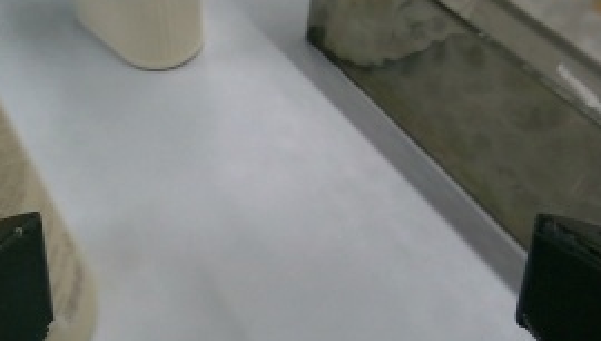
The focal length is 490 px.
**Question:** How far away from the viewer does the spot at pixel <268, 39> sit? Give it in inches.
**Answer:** 12.4 inches

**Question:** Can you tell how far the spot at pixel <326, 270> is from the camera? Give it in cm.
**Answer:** 22.1 centimeters

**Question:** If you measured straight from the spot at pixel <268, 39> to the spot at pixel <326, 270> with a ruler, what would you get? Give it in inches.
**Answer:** 6.4 inches

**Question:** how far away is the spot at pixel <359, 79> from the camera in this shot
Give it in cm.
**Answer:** 28.9 centimeters

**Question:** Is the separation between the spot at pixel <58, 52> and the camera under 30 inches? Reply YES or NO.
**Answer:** YES

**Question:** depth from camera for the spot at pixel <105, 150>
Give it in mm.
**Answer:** 249 millimeters

